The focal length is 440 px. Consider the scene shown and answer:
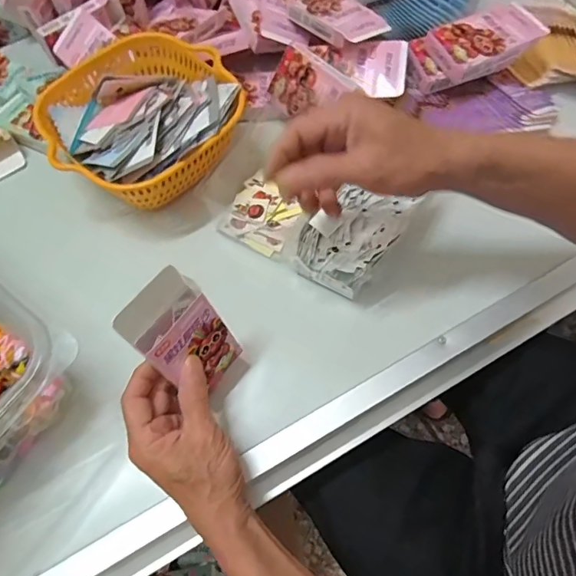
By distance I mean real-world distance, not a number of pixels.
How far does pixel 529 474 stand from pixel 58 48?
2.337 feet

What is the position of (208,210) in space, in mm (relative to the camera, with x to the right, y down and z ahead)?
(-92, -89, 511)

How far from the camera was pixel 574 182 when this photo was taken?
33.7 centimetres

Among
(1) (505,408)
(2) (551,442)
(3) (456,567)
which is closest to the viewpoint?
(2) (551,442)

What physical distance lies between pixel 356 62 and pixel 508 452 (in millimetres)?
472

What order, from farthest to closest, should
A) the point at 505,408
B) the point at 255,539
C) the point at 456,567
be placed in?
1. the point at 505,408
2. the point at 456,567
3. the point at 255,539

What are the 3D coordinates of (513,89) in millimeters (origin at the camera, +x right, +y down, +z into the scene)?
(269, -237, 560)

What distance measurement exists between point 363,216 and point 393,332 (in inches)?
5.93

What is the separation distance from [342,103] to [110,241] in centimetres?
31.2

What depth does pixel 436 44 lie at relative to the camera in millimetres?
530

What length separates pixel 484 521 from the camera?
452 millimetres

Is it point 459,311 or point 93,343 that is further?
point 459,311

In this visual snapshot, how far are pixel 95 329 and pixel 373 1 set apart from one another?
546mm

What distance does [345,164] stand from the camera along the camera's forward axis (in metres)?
0.32

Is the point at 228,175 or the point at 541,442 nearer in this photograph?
the point at 541,442

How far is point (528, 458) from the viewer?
392 millimetres

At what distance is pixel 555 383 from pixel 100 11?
730 mm

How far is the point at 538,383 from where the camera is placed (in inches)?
19.68

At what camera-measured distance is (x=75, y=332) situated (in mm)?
452

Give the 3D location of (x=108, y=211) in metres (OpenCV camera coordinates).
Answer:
(-0.212, -0.090, 0.518)

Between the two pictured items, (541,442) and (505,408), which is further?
(505,408)

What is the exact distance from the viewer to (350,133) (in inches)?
12.82

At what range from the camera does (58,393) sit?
37.7 cm
